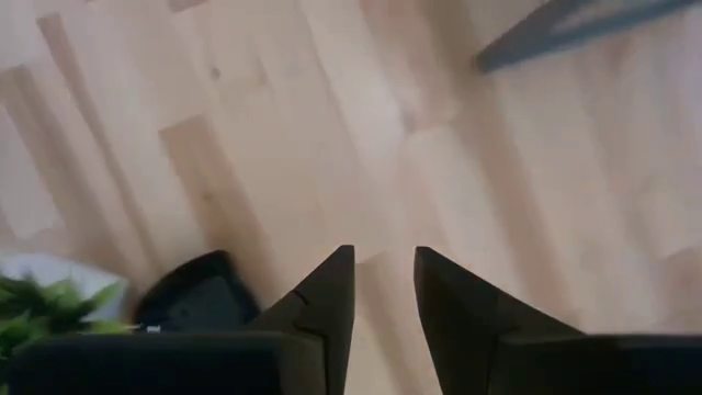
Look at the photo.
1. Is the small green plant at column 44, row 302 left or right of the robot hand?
Left.
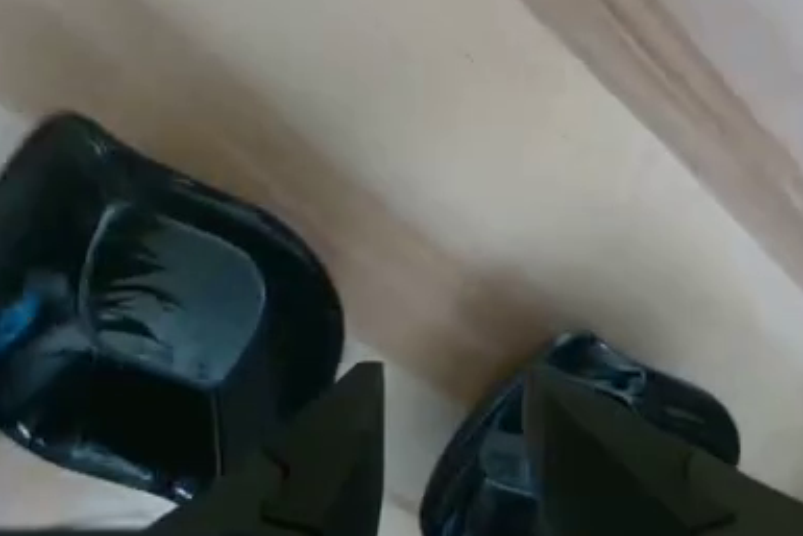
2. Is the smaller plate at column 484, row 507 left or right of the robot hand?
Right.
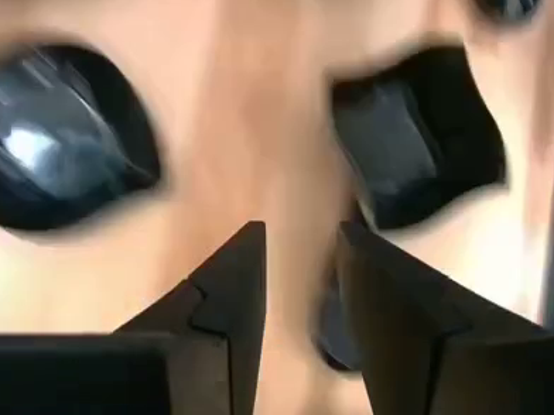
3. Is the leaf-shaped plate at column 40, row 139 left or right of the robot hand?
Left.
